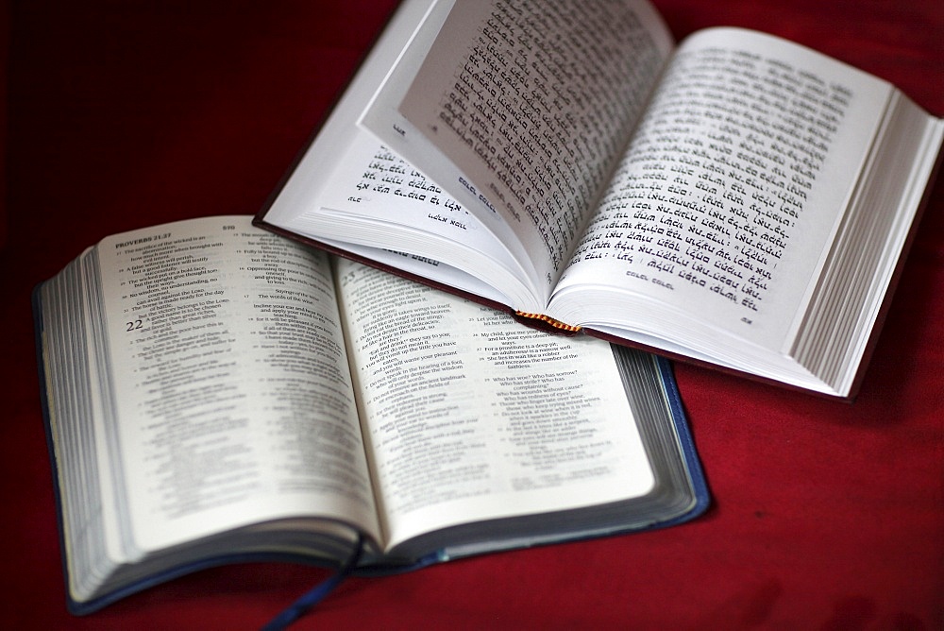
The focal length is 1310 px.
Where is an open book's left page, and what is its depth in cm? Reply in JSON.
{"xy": [214, 386], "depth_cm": 55.9}
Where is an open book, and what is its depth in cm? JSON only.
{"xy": [327, 415], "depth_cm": 56.7}
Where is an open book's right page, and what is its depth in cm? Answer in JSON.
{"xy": [729, 193], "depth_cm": 62.6}
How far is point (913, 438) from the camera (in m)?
0.595
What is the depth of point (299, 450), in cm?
54.6
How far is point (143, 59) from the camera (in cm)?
72.3
